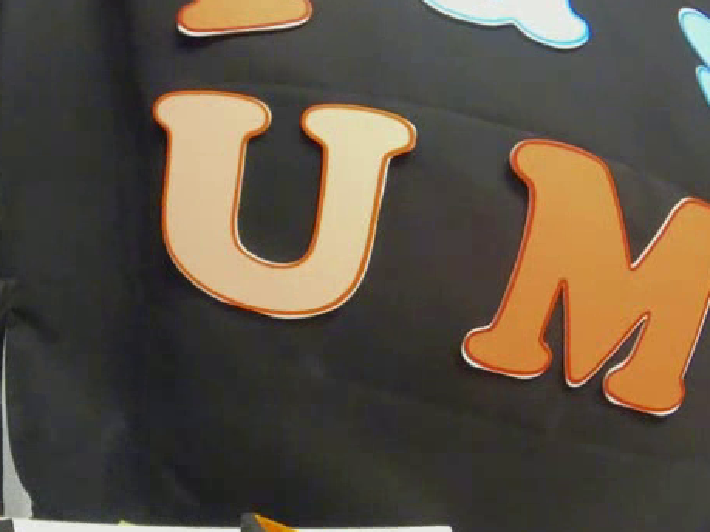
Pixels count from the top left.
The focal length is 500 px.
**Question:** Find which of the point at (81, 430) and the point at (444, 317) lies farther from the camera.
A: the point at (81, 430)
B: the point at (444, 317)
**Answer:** A: the point at (81, 430)

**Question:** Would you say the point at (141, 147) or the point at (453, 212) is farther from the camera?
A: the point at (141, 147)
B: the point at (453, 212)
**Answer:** A: the point at (141, 147)

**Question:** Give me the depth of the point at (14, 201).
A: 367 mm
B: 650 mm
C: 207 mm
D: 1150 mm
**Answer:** B: 650 mm

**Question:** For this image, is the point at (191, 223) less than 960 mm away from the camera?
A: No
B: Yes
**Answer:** B: Yes

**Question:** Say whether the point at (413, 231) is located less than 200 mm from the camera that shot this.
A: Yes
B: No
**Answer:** B: No

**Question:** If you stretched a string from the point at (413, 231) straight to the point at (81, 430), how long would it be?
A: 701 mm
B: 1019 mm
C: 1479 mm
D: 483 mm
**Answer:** A: 701 mm

